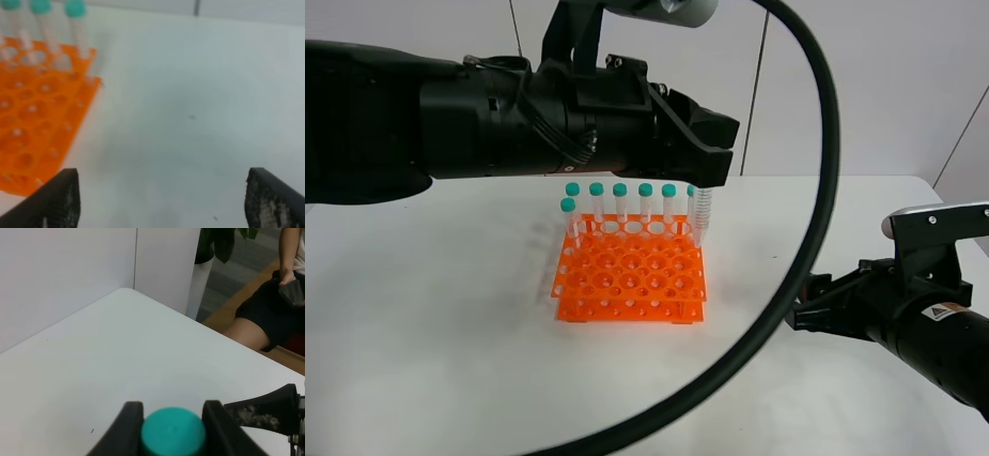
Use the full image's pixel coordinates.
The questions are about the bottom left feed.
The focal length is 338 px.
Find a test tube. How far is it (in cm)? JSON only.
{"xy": [173, 438], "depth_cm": 9.9}
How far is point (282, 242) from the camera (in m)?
1.14
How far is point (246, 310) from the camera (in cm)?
106.9
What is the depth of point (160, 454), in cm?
9.4
